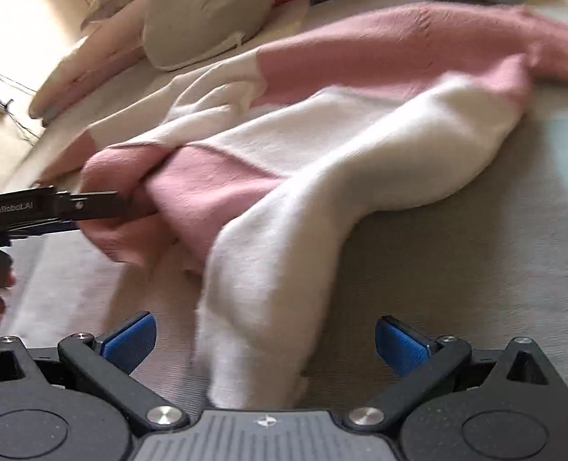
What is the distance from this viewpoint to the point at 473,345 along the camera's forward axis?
0.140 metres

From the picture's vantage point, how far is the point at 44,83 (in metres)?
1.005

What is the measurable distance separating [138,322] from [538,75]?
0.318 meters

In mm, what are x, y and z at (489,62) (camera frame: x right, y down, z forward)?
(172, -140, 222)

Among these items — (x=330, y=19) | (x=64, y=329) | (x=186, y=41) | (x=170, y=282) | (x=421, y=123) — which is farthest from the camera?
(x=186, y=41)

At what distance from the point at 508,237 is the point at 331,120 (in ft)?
0.542

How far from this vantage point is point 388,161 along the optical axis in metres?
0.172

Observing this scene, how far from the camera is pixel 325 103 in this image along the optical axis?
0.891ft

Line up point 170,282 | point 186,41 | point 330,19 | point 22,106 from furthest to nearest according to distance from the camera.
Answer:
point 22,106, point 186,41, point 330,19, point 170,282

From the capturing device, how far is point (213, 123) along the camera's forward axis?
321 mm

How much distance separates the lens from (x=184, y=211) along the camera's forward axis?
227mm

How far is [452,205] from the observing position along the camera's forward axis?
189mm

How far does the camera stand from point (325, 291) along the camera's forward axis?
0.550 ft

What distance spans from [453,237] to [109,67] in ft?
3.719

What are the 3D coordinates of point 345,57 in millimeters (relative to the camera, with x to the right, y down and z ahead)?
(61, -167, 296)

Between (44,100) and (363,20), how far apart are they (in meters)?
1.332

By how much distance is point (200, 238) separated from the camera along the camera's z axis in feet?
0.690

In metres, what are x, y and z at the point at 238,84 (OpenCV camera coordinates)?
(-0.050, -0.164, 0.358)

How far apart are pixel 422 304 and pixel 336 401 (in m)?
0.066

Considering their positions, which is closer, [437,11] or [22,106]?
[437,11]

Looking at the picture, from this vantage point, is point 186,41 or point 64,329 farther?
point 186,41

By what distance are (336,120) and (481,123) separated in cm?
11.8
